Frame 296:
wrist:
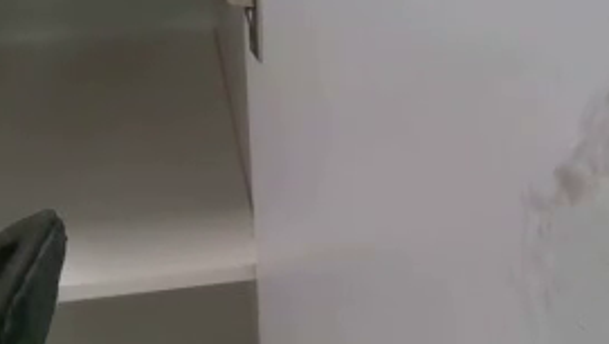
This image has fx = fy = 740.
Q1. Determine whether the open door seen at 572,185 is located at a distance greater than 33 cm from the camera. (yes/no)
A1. No.

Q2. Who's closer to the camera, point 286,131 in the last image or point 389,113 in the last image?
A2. point 389,113 in the last image

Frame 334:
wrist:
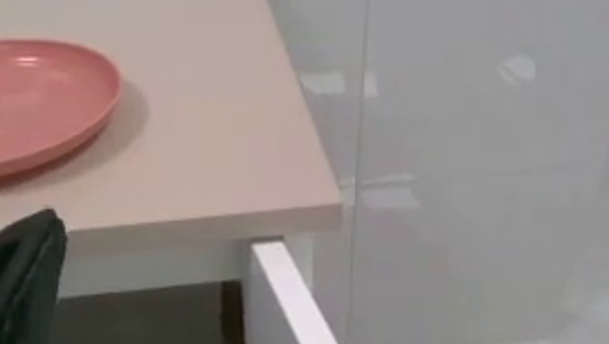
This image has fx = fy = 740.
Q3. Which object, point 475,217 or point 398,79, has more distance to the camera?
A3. point 475,217

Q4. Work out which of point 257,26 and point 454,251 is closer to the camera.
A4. point 257,26

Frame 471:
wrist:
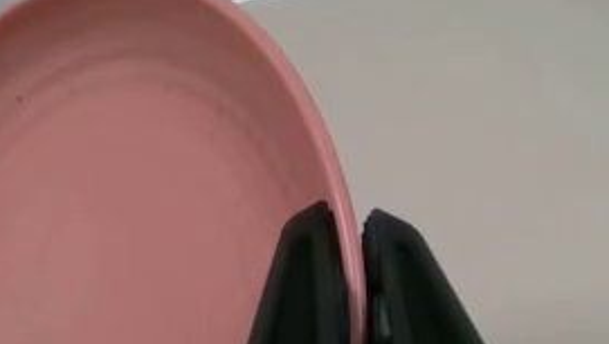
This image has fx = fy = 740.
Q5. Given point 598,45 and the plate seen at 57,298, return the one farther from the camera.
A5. point 598,45

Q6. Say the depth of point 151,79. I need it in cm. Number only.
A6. 15.6

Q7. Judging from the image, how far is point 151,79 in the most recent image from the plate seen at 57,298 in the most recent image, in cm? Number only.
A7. 5.3

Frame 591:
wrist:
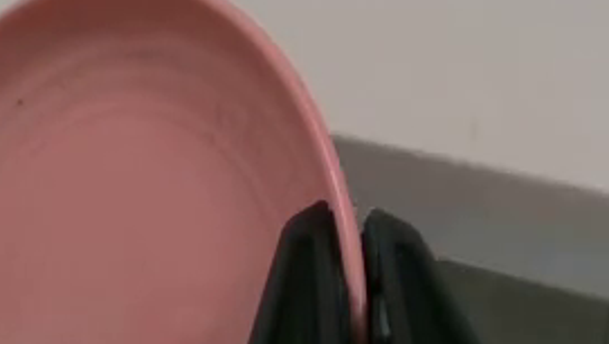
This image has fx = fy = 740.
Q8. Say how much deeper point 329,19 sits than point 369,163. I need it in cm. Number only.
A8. 5.0

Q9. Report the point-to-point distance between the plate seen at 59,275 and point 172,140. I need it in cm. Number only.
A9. 4.2

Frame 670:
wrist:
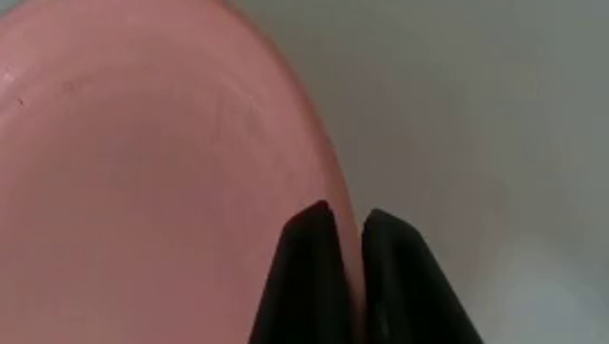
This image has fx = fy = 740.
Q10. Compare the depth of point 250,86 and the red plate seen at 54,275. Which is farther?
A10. red plate seen at 54,275

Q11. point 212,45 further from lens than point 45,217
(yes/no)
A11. No.

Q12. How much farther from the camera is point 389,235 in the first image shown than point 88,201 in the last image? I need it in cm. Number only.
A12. 14.7

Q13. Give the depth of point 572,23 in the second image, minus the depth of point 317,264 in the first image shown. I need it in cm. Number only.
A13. 58.6

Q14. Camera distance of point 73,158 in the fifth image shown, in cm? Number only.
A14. 16.8

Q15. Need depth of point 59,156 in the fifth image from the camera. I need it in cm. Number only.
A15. 17.0

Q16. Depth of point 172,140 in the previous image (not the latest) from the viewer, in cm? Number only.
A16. 15.5

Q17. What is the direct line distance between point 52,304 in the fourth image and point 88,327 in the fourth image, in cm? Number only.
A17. 1.2

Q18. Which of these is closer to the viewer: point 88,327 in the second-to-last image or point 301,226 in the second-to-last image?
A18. point 301,226 in the second-to-last image

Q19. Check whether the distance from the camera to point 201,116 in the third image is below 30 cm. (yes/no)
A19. Yes.

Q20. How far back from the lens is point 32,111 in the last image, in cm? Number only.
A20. 17.4

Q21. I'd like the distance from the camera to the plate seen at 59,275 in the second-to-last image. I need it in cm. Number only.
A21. 16.4

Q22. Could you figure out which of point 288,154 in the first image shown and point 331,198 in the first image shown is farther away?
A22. point 288,154 in the first image shown

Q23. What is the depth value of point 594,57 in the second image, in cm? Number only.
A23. 104.5

